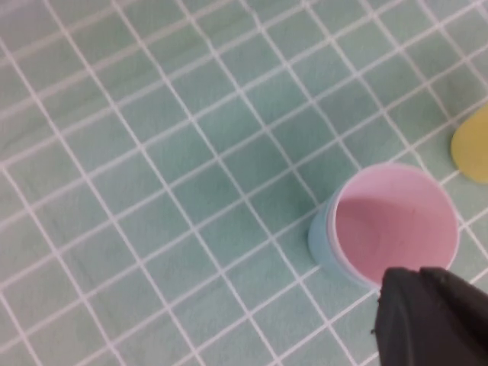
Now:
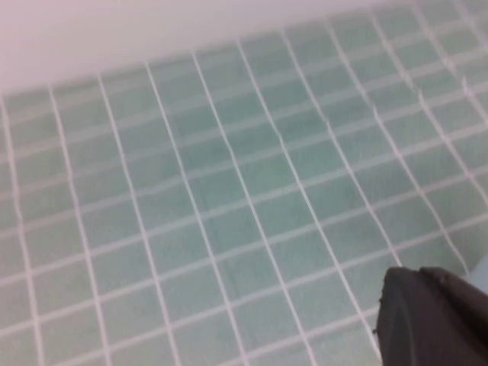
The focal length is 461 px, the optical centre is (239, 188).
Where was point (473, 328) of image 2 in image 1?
on the gripper
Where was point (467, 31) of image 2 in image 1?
out of view
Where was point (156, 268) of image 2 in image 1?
out of view
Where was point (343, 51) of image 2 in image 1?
out of view
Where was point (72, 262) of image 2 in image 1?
out of view
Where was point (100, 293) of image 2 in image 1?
out of view
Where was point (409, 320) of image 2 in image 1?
on the gripper
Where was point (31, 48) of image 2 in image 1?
out of view
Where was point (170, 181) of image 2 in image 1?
out of view
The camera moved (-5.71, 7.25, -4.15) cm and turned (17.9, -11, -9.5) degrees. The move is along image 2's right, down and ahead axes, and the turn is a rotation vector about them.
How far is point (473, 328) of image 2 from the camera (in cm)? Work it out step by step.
In image 1: it moves with the camera, so can't triangulate
Depth by eye ~ 8.8 cm
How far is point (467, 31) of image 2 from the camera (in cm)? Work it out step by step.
In image 1: out of view, so can't triangulate
Depth by eye ~ 45.8 cm
